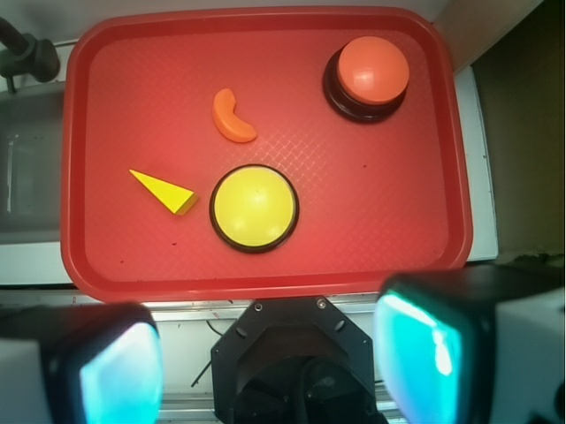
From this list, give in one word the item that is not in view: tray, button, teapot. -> Teapot
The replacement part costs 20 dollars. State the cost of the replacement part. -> The replacement part costs 20 dollars.
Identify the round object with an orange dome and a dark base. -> It is a push button.
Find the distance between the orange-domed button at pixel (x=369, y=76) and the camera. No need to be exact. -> roughly 266 millimetres
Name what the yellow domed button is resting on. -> The red tray
